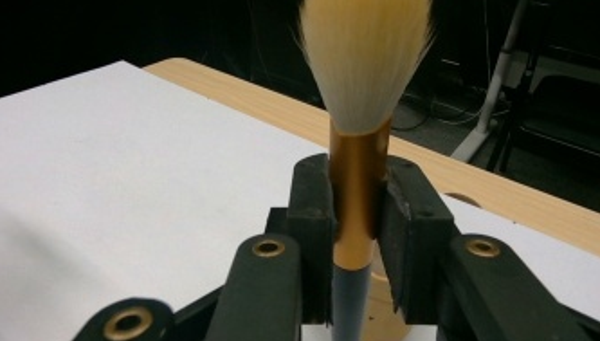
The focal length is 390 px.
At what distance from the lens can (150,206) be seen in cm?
36.7

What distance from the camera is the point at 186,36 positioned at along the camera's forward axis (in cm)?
150.6

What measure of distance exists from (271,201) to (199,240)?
0.248ft

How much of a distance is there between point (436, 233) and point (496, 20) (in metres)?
1.79

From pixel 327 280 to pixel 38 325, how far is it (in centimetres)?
28.1

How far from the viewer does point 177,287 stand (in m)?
0.30

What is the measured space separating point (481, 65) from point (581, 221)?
1.58 m

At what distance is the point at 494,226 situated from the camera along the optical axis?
34.3 cm

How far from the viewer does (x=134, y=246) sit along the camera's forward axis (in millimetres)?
329

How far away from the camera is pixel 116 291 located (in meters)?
0.29

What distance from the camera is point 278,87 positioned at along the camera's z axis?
1.81 meters

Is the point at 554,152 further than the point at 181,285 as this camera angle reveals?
Yes

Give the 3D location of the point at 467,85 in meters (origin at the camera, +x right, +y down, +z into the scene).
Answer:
(0.831, -0.420, 1.892)

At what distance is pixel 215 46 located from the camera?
1.58m

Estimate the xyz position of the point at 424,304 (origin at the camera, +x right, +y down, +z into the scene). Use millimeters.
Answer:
(24, 26, 76)

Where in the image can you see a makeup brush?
(359, 129)

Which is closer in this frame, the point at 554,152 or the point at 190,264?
the point at 190,264

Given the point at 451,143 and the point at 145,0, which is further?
the point at 451,143
